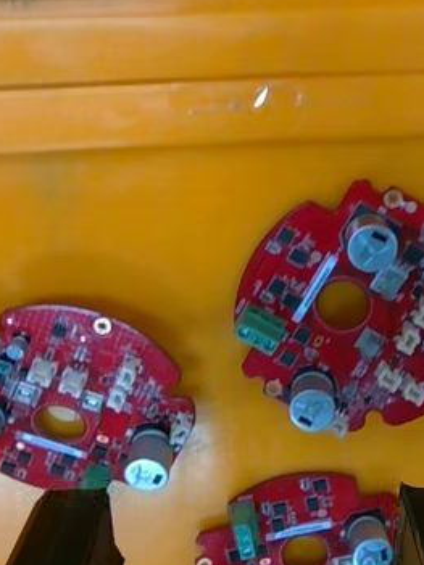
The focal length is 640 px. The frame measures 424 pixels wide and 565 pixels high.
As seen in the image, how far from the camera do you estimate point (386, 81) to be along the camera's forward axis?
0.141 m

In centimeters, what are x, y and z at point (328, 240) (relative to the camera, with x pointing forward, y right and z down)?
(22.1, 4.1, -1.5)

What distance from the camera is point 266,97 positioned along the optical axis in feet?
0.470

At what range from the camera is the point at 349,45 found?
13.8 cm

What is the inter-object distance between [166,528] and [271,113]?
199 millimetres

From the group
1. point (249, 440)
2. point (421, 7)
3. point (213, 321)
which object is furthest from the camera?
point (249, 440)

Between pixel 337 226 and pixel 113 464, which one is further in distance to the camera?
pixel 113 464

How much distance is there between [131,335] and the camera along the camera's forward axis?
0.740 feet

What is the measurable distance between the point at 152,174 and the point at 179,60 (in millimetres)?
78

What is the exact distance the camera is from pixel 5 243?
22.7cm

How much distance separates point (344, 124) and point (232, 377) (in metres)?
0.129

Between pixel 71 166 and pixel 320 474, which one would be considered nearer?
pixel 71 166

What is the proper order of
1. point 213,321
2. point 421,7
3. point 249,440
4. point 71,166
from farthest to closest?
point 249,440, point 213,321, point 71,166, point 421,7

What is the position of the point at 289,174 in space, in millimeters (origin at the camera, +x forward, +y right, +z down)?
(216, 27, -37)

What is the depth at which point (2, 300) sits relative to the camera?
0.236m

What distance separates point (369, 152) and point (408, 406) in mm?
96

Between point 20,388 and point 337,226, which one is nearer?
point 337,226

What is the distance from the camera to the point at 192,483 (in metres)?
0.270

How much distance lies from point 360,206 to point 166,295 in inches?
3.02

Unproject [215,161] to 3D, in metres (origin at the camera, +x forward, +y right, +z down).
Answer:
(0.214, 0.001, -0.041)

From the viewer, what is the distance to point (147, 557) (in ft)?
0.939

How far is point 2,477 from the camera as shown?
269mm

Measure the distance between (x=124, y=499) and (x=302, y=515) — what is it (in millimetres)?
73
